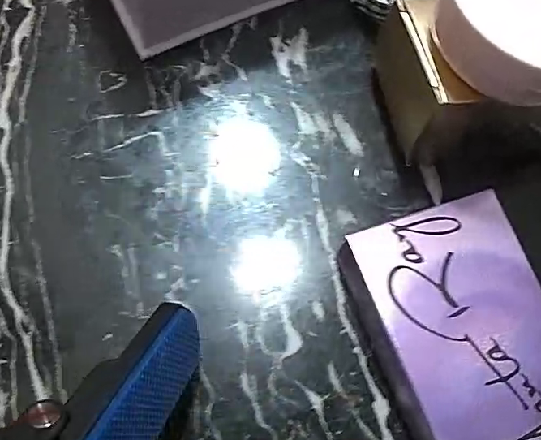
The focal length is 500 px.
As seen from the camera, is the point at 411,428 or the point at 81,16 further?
the point at 81,16

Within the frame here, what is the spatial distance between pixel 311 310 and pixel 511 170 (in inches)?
3.47

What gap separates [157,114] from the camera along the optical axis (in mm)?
161

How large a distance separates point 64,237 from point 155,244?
0.03 metres

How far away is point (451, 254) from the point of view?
13.1cm

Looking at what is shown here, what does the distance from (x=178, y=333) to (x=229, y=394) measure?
28 millimetres

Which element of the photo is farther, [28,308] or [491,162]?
[491,162]

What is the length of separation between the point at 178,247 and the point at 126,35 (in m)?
0.08

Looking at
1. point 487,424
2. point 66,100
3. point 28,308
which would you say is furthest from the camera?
point 66,100

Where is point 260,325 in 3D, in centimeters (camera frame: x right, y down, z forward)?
(-0.3, 2.9, 13.8)

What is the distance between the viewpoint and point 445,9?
0.388ft

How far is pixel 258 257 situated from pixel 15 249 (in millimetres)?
77

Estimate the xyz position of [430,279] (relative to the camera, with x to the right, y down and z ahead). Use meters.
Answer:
(0.042, 0.017, 0.128)

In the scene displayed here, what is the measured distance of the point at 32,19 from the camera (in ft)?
0.57

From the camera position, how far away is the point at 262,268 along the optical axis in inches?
5.66

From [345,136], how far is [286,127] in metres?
0.02

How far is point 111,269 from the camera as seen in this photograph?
0.14 m

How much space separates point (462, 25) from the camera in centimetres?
11.2

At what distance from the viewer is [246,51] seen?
0.567 feet

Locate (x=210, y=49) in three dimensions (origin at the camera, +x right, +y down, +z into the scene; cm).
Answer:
(-2.3, -6.0, 17.2)

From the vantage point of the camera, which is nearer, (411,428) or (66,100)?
(411,428)

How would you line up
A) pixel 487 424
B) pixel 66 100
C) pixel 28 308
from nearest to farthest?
pixel 487 424 → pixel 28 308 → pixel 66 100

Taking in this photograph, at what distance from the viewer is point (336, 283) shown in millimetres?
144
